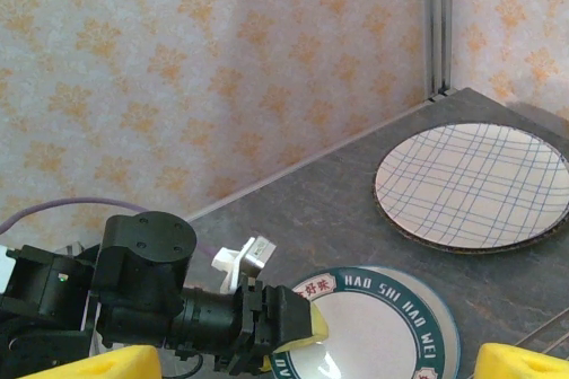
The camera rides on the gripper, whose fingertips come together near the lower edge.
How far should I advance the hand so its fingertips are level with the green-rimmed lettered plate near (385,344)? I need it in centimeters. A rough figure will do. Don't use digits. Twenty-eight centimetres
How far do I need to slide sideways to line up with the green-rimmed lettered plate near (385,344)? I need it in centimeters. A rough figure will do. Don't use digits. Seven centimetres right
